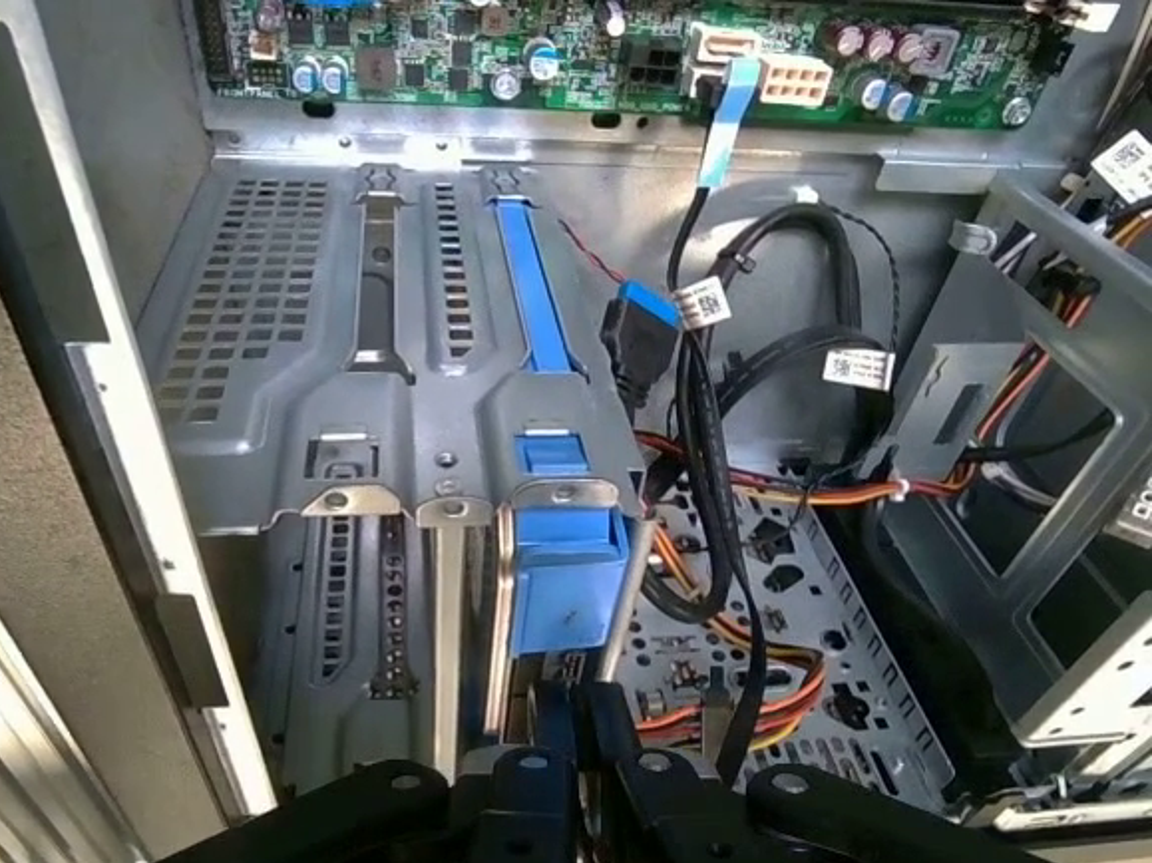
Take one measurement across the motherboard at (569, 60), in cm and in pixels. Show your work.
Physical size ≈ 24.3 cm
Opposite edges: (203, 55), (1060, 68)
Size in the image = √((1060 − 203)² + (68 − 55)²) = 857 px
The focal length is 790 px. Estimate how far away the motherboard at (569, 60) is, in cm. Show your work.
Distance from the camera = focal length × physical size / size in the image = 790 × 24.3 / 857 = 22.4 cm
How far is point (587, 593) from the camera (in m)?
0.148
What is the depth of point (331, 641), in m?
0.246
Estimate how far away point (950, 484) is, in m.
0.290
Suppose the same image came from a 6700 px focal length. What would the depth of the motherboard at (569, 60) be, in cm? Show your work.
Distance from the camera = focal length × physical size / size in the image = 6700 × 24.3 / 857 = 190.0 cm
